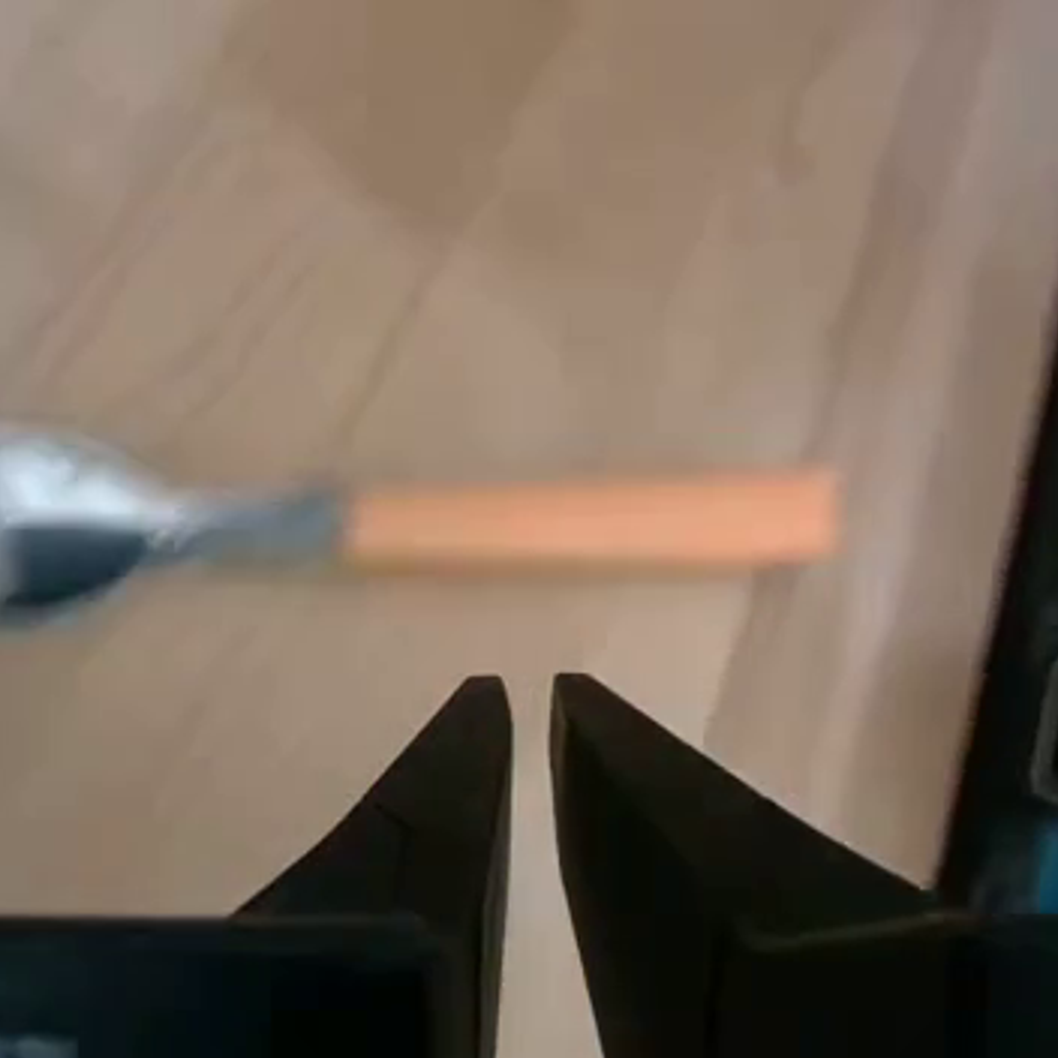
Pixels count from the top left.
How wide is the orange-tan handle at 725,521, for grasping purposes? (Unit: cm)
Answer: 1.5 centimetres
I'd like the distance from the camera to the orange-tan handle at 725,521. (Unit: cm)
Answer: 18.6 centimetres
